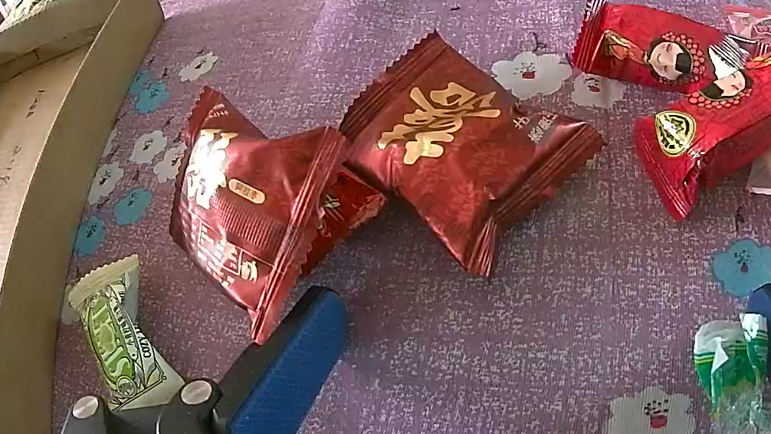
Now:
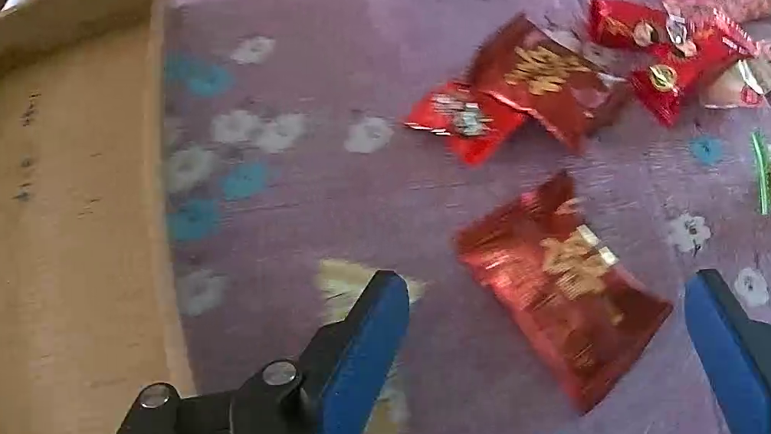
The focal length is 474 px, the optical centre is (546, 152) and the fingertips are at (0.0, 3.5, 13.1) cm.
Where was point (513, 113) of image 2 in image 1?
[370, 193]
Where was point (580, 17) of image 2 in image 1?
[580, 33]
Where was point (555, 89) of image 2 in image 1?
[436, 153]
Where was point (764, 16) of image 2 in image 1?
out of view
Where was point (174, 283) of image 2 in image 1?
[55, 289]
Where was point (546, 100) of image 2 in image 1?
[421, 171]
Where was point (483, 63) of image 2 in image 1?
[359, 110]
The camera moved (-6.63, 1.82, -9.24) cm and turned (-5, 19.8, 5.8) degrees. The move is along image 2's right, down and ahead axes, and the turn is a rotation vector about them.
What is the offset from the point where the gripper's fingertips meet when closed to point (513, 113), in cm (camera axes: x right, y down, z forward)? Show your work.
Same point in image 1: (370, 193)
Lens distortion: small
Without the rotation = (370, 193) rotated by (5, -19.8, -5.8) degrees = (153, 187)
Parallax in x = 153 - 513 = -360 px
Pixels from centre = 153 - 546 = -393 px
Depth = (focal length × move right - pixels from centre × move ahead) / parallax = (474 × (-6.63) - (-393) × (-9.24)) / (-360) = (-3142.62 - 3631.32) / (-360) = -6773.94 / (-360) = 18.8 cm
Right of the camera = (x - centre x) × depth / focal length = (513 - 546) × 18.8 / 474 = -1.3 cm
Down from the camera = (y - centre y) × depth / focal length = (113 - 152) × 18.8 / 474 = -1.5 cm
From the fingertips = (right, down, depth) - fingertips = (-1.3, -1.5, 18.8) - (0.0, 3.5, 13.1) = (-1.3, -5.0, 5.7) cm
Is that point where the fingertips would close? no
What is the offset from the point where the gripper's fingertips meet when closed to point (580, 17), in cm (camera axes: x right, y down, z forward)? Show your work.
Same point in image 1: (580, 33)
Lens distortion: small
Without the rotation = (580, 33) rotated by (5, -19.8, -5.8) degrees = (396, -13)
Parallax in x = 396 - 580 = -184 px
Pixels from centre = 396 - 546 = -150 px
Depth = (focal length × move right - pixels from centre × move ahead) / parallax = (474 × (-6.63) - (-150) × (-9.24)) / (-184) = (-3142.62 - 1386) / (-184) = -4528.62 / (-184) = 24.6 cm
Right of the camera ≈ 1.8 cm
Down from the camera ≈ -7.2 cm
From the fingertips = (right, down, depth) - fingertips = (1.8, -7.2, 24.6) - (0.0, 3.5, 13.1) = (1.8, -10.7, 11.5) cm
Is that point where the fingertips would close? no
